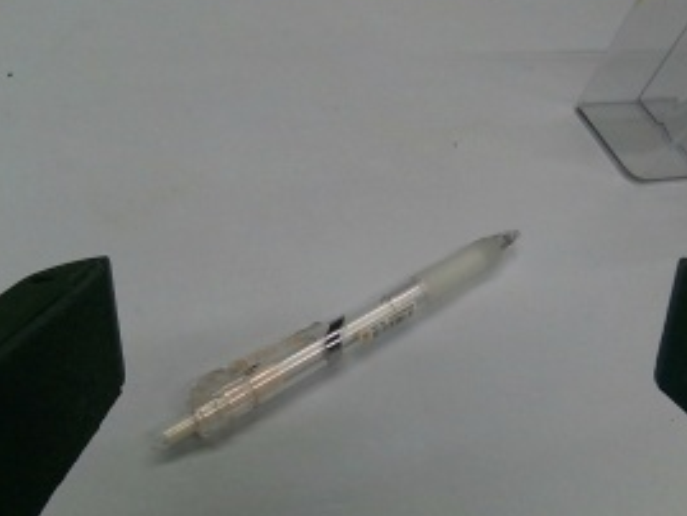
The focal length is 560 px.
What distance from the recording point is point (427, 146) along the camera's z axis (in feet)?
0.831

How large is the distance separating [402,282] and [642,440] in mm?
95

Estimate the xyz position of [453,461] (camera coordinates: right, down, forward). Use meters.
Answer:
(0.033, 0.061, 0.164)

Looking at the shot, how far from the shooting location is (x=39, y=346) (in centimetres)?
6.9

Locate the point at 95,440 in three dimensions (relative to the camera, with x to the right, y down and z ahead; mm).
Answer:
(-69, 51, 153)

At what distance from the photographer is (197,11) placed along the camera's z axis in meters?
0.297

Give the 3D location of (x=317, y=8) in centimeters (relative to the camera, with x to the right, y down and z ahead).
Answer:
(-1.4, -14.0, 31.6)

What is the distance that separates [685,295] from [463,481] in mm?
97

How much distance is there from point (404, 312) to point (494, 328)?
0.109 feet

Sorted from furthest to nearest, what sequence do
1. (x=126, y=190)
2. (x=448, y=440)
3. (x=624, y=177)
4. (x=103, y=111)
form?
(x=624, y=177)
(x=103, y=111)
(x=126, y=190)
(x=448, y=440)

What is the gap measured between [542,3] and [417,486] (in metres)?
0.326

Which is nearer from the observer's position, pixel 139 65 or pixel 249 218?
pixel 249 218

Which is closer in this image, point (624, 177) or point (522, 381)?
point (522, 381)

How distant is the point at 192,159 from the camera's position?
0.742 feet

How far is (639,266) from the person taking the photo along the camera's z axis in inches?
8.87

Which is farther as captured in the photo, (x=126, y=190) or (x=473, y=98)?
(x=473, y=98)

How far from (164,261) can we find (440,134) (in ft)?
0.459

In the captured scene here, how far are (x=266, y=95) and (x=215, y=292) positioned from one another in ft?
0.369

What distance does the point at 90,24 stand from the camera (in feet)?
0.906

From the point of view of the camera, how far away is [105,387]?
85mm

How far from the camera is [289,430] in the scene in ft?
0.533

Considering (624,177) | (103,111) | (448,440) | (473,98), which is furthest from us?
(473,98)

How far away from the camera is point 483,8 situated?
34.4cm
